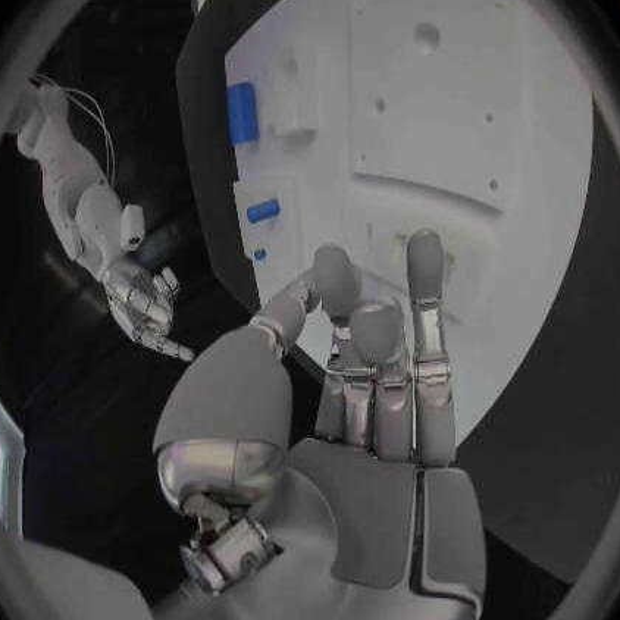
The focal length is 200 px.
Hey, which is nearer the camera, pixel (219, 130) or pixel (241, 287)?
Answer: pixel (219, 130)
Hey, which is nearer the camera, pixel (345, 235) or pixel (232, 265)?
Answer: pixel (345, 235)
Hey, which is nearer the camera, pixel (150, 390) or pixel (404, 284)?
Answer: pixel (404, 284)
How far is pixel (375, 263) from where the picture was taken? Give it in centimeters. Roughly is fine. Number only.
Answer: 16
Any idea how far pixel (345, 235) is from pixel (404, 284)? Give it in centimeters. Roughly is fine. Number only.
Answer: 6
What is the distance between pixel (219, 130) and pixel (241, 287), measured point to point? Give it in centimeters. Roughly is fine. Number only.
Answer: 29
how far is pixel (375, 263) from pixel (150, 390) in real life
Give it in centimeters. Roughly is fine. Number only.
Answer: 105
